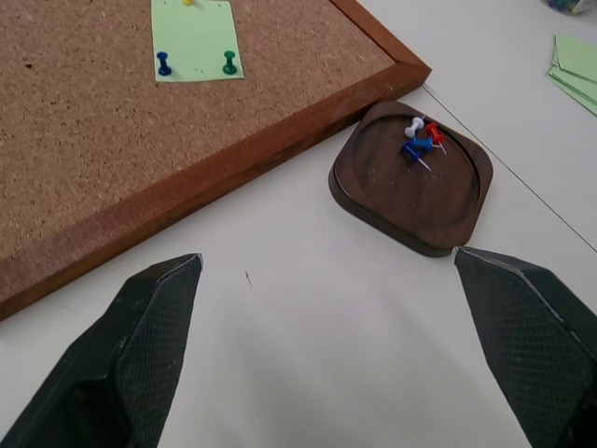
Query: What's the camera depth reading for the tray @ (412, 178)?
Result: The distance between the lens and the tray @ (412, 178) is 21.5 cm.
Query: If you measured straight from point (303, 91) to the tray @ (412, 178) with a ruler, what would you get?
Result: The estimated distance from the tray @ (412, 178) to point (303, 91) is 8.6 cm.
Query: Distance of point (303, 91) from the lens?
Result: Along the camera's viewing axis, point (303, 91) is 23.0 cm out.
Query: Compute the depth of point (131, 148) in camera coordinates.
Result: The camera is separated from point (131, 148) by 18.9 cm.
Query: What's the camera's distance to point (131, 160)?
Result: Along the camera's viewing axis, point (131, 160) is 18.6 cm out.
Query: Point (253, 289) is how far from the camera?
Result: The range from the camera to point (253, 289) is 18.1 cm.
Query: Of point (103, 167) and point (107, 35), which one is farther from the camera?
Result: Given point (107, 35) and point (103, 167), the farther one from the lens is point (107, 35).
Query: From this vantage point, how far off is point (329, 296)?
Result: Looking through the camera, point (329, 296) is about 18.6 cm away.
